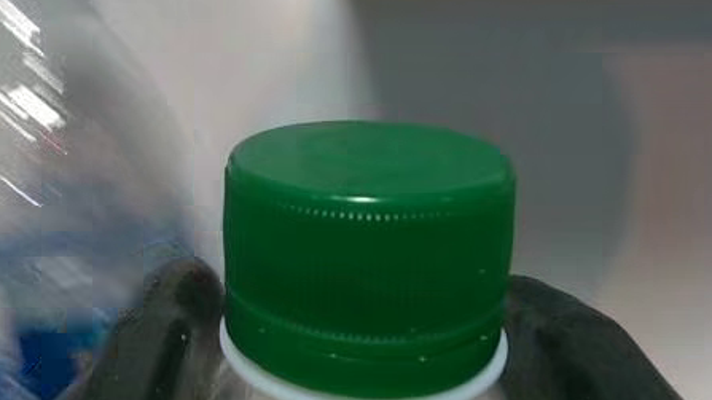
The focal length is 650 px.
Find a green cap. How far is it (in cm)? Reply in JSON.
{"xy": [368, 230], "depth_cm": 5.9}
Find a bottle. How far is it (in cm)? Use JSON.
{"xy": [386, 391], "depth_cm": 6.7}
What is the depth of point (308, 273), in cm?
6.2
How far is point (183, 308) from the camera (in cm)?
7.5
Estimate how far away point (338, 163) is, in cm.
6.8
